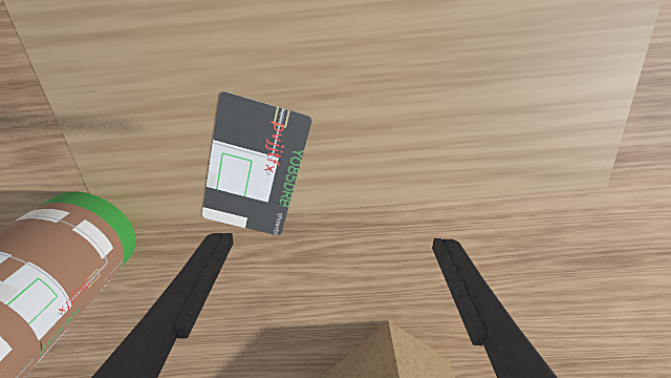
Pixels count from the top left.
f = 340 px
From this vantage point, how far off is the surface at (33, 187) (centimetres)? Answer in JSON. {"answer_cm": 21.6}
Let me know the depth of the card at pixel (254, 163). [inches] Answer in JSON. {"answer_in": 8.2}
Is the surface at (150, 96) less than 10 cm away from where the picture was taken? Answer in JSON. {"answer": false}
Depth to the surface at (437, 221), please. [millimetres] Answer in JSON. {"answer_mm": 229}
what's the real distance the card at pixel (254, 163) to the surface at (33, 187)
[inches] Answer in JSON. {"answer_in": 5.7}
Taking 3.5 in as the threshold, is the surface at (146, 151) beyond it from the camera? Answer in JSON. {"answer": true}
